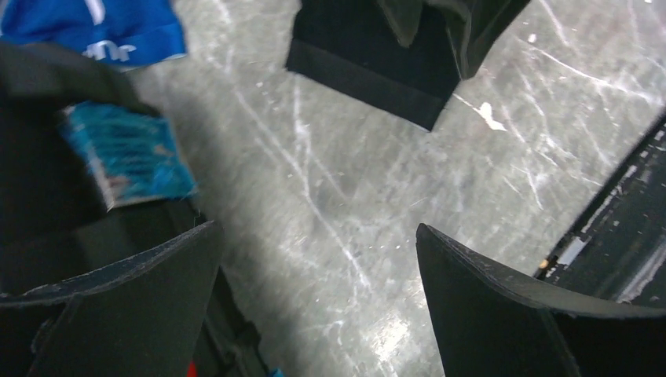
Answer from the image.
In this image, the depth of the surface at (470, 225) is roughly 324mm.
Measured point to point, the surface at (433, 134) and the surface at (372, 224) are 104mm apart.
Straight-line distance, the surface at (129, 356) to the surface at (591, 34): 415mm.
